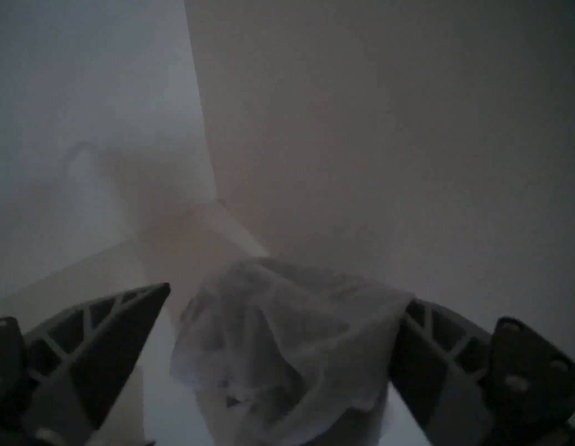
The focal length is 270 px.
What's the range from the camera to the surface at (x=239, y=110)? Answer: around 28.3 cm
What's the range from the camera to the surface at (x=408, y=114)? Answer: around 14.4 cm
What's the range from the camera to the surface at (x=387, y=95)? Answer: around 14.8 cm
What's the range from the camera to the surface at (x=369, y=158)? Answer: around 17.8 cm
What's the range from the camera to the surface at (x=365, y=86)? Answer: around 15.6 cm
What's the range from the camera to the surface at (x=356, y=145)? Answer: around 18.2 cm
